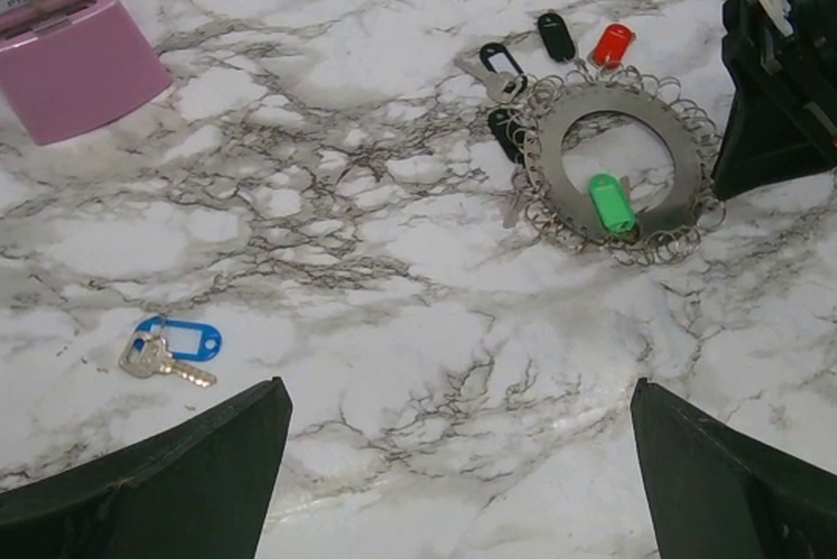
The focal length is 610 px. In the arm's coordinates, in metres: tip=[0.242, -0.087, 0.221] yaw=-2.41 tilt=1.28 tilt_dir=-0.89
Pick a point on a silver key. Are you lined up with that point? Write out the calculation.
Silver key: pixel (150, 360)
Going straight down, the gripper lands at: (423, 499)
Error right in the picture ~ -0.158 m
Error up in the picture ~ 0.074 m
Picture right, in the arm's axes = (cos(yaw), sin(yaw)) = (cos(-2.41), sin(-2.41)) = (-0.744, -0.668)
Picture up, in the arm's axes = (-sin(yaw), cos(yaw)) = (0.668, -0.744)
Move = error right * picture right + error up * picture up = -0.158 * (-0.744, -0.668) + 0.074 * (0.668, -0.744) = (0.167, 0.050) m
New position = tip + move = (0.242, -0.087) + (0.167, 0.050) = (0.409, -0.037) m
Length of the move = sqrt(0.167**2 + 0.050**2) = 0.174 m
Lined up (within 0.02 m)? 0.174 >= 0.02, so no
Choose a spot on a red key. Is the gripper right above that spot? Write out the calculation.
Red key: pixel (616, 38)
Going straight down, the gripper lands at: (423, 499)
Error right in the picture ~ 0.139 m
Error up in the picture ~ 0.346 m
Picture right, in the arm's axes = (cos(yaw), sin(yaw)) = (cos(-2.41), sin(-2.41)) = (-0.744, -0.668)
Picture up, in the arm's axes = (-sin(yaw), cos(yaw)) = (0.668, -0.744)
Move = error right * picture right + error up * picture up = 0.139 * (-0.744, -0.668) + 0.346 * (0.668, -0.744) = (0.128, -0.350) m
New position = tip + move = (0.242, -0.087) + (0.128, -0.350) = (0.370, -0.437) m
Length of the move = sqrt(0.128**2 + (-0.350)**2) = 0.373 m
Lined up (within 0.02 m)? 0.373 >= 0.02, so no
